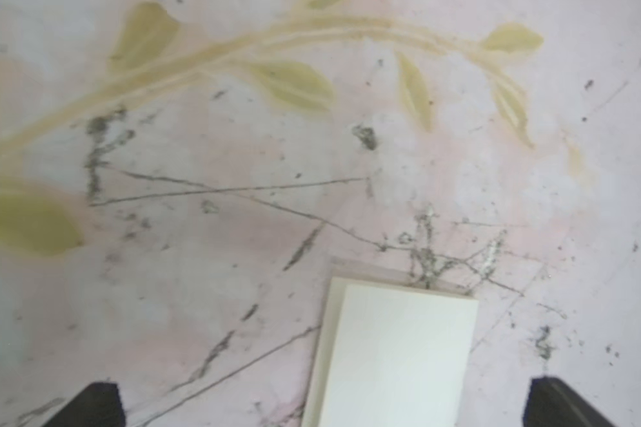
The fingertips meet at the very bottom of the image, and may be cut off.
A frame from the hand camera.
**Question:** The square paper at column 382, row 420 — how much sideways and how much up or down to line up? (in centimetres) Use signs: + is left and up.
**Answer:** (-2.0, -5.3)

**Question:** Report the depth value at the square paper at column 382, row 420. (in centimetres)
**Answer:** 14.8

